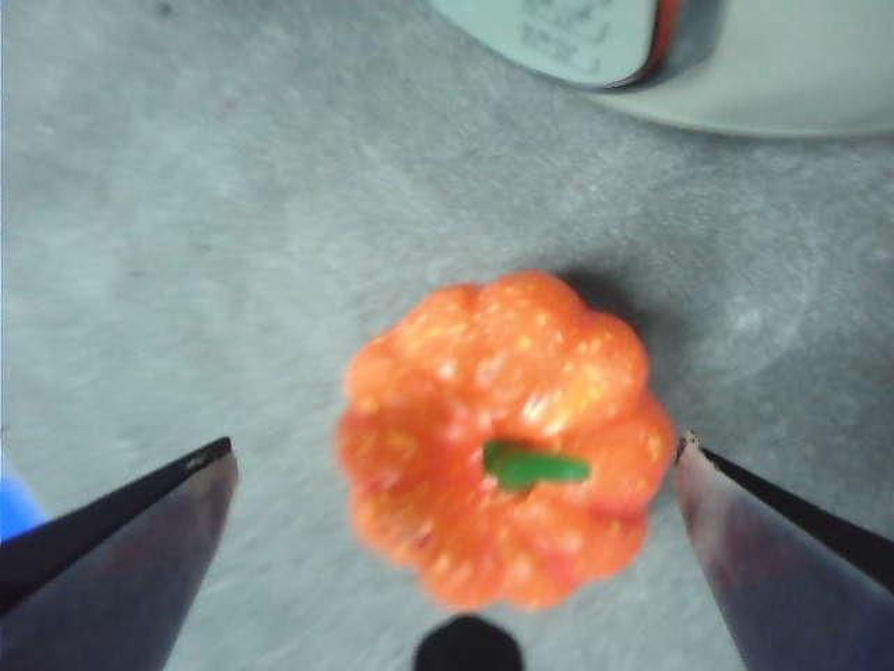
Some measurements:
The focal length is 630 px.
- the pumpkin range from camera: 0.141 meters.
- estimated width of the pumpkin: 0.077 meters.
